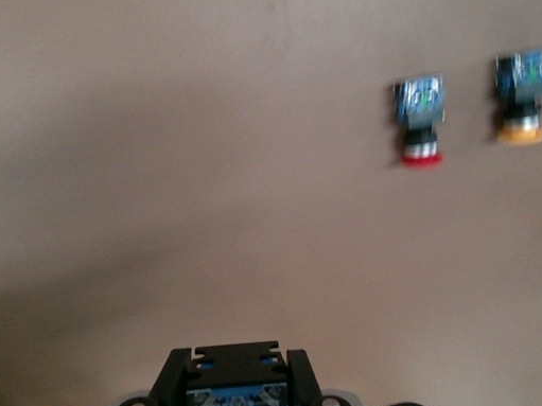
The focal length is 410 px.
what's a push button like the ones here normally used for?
pressing to trigger or switch something
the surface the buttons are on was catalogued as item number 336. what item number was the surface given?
item number 336
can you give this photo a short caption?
two buttons near a robot gripper
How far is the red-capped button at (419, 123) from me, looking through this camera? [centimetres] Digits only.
36.6
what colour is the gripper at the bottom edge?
the gripper is mostly black.
